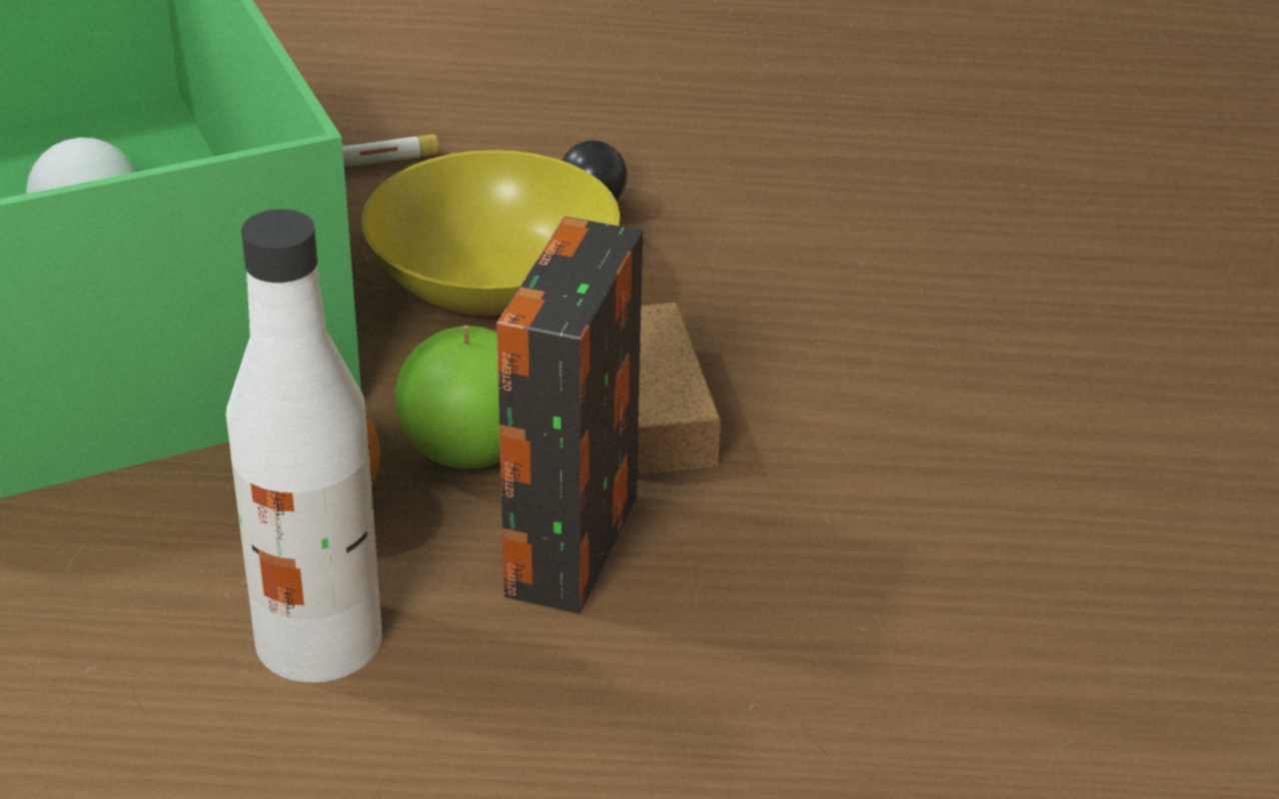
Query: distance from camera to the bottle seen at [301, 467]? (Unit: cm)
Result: 91.0cm
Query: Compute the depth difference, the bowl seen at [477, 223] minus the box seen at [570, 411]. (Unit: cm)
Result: 33.2cm
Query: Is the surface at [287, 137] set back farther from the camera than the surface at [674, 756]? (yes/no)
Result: yes
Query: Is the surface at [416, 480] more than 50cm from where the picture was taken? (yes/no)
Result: yes
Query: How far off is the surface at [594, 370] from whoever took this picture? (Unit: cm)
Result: 96.0cm
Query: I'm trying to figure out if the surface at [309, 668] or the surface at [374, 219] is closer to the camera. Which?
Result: the surface at [309, 668]
